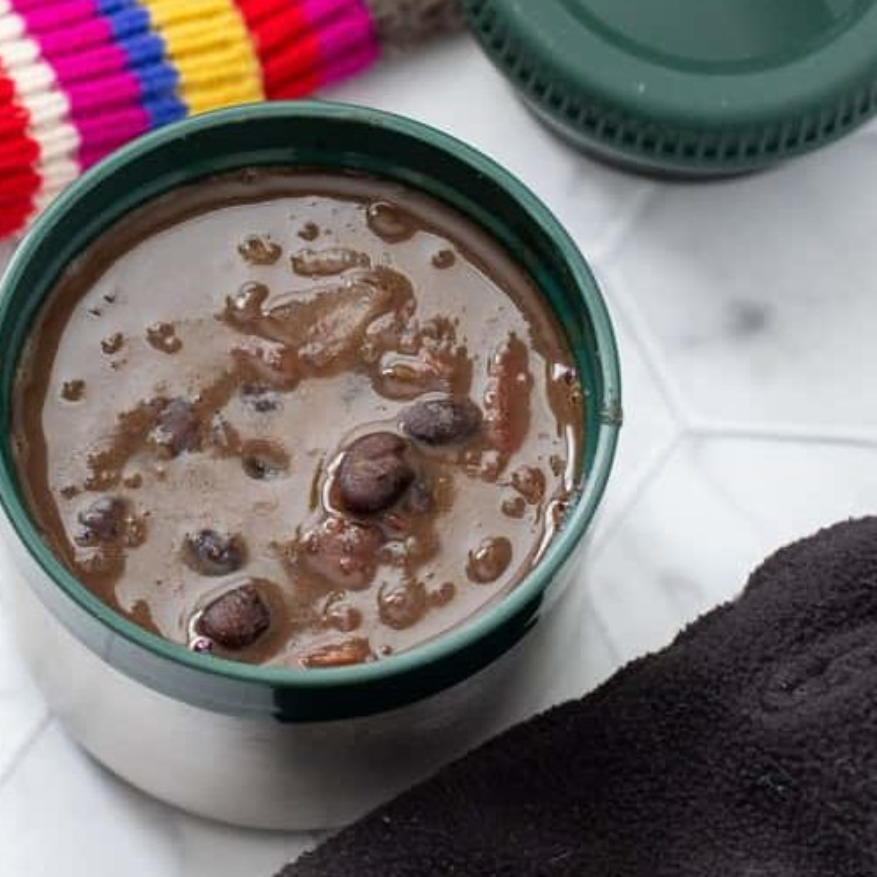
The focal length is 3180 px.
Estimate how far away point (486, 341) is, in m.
0.48
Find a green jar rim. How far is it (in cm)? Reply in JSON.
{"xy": [330, 127], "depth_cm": 48.6}
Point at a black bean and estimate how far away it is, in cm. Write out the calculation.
Location: (374, 473)
Edges: (352, 510), (394, 434)
Span in the image = √((394 − 352)² + (510 − 434)²) = 87 px
Actual span ≈ 1.3 cm
Distance from the camera = focal length × actual span / span in the image = 3180 × 1.3 / 87 = 47.5 cm
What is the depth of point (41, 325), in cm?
48.4
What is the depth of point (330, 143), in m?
0.49
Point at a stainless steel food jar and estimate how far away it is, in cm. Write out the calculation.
Location: (258, 706)
Edges: (237, 823), (337, 108)
Span in the image = √((337 − 237)² + (823 − 108)²) = 722 px
Actual span ≈ 10.9 cm
Distance from the camera = focal length × actual span / span in the image = 3180 × 10.9 / 722 = 48.0 cm
